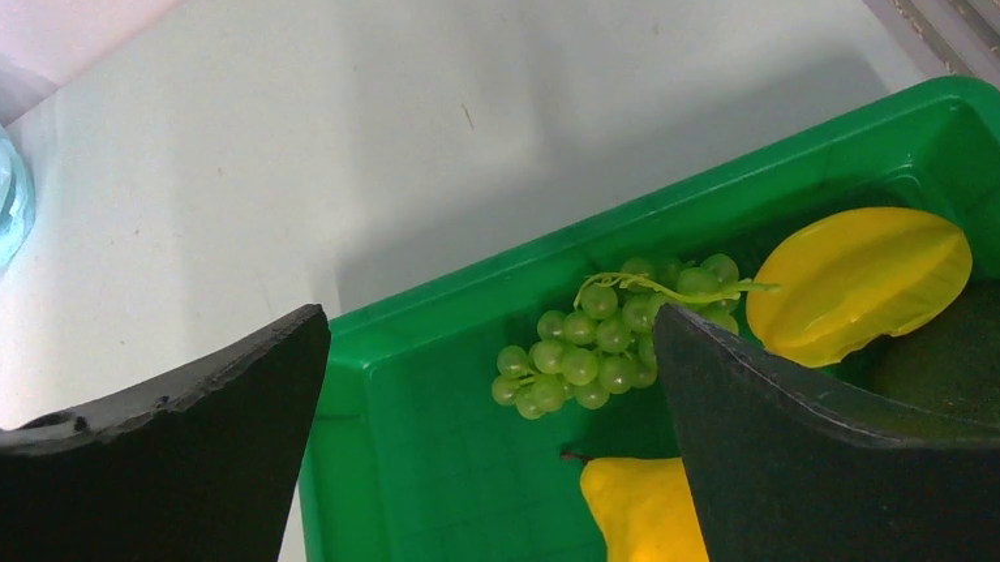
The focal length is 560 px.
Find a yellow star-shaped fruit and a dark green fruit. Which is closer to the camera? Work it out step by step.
Yellow star-shaped fruit: at (861, 278), depth ≈ 24.3 cm
Dark green fruit: at (965, 354), depth ≈ 21.7 cm
Compare the depths: 21.7 < 24.3
Closer to the camera: dark green fruit
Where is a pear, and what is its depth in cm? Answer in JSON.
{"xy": [639, 510], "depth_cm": 23.9}
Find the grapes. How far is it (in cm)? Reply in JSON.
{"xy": [587, 347], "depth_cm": 29.6}
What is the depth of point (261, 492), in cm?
10.8
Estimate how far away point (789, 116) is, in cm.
31.8
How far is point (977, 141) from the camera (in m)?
0.235
